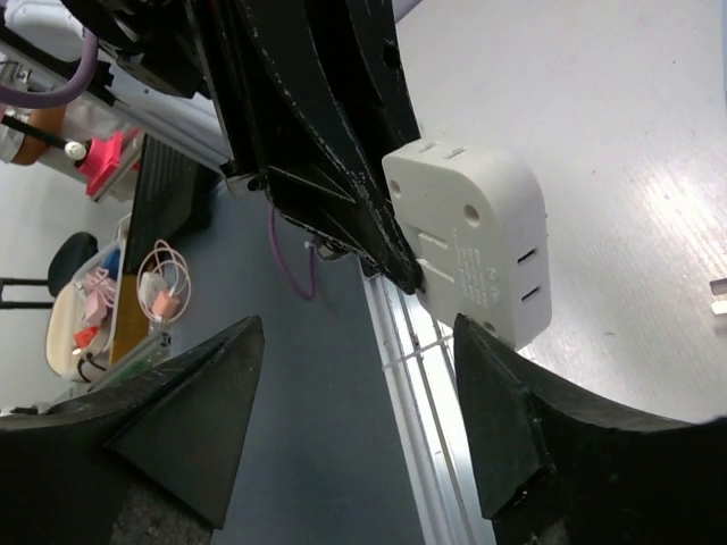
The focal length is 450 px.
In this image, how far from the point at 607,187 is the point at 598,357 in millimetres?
149

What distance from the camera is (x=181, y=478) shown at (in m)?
0.087

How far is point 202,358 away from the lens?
0.340ft

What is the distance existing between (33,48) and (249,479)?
50.2cm

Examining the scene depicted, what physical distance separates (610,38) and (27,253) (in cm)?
211.8

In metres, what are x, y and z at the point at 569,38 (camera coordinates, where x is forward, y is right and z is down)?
(0.466, 0.208, -0.245)

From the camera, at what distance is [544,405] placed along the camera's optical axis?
7.5 centimetres

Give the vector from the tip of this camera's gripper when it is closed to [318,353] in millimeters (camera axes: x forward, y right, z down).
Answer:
(391, -60, 82)

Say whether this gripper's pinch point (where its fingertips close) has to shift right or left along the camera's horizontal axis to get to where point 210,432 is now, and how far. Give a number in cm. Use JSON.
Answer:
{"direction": "left", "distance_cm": 3.2}

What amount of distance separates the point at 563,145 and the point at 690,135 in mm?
102

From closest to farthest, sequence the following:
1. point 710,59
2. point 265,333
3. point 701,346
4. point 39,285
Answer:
point 701,346
point 710,59
point 265,333
point 39,285

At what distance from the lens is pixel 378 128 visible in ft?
0.539

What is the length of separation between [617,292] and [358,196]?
287mm

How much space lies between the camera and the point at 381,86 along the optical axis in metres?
0.158

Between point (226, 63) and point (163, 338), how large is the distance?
68.8 centimetres

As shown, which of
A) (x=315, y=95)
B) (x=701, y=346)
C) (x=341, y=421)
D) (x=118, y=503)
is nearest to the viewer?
(x=118, y=503)

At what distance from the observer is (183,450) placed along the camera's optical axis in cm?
8.8

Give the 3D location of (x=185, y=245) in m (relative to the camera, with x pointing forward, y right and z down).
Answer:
(0.867, -0.364, -0.047)

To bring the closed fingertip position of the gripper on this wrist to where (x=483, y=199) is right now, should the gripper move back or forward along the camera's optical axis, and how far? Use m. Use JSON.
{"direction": "back", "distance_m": 0.038}

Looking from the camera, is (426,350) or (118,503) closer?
(118,503)

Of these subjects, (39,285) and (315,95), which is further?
(39,285)

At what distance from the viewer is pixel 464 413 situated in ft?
0.426

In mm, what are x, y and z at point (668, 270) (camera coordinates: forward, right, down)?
(337, 226, 0)

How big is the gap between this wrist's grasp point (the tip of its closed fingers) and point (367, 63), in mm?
91

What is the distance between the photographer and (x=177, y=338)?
30.05 inches

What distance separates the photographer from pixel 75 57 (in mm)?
378

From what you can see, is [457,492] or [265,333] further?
[265,333]
